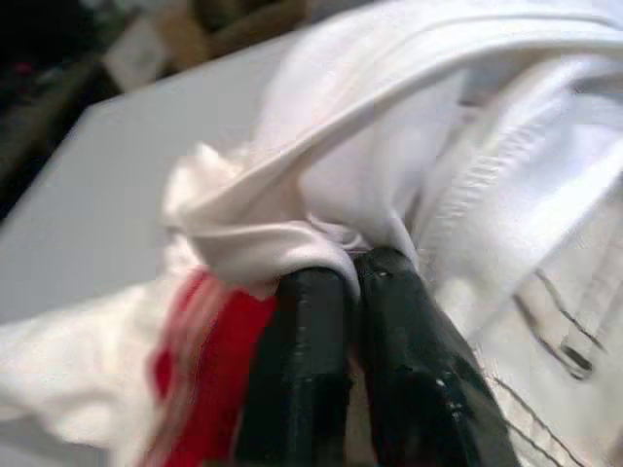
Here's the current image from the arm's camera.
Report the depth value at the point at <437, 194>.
Roughly 8.4 centimeters
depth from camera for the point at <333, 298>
Roughly 7.0 centimeters
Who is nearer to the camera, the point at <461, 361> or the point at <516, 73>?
The point at <461, 361>
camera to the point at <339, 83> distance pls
Roughly 8.7 centimeters
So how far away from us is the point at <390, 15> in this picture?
Roughly 8.5 centimeters
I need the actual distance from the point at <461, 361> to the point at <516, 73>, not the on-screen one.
Roughly 6.1 centimeters
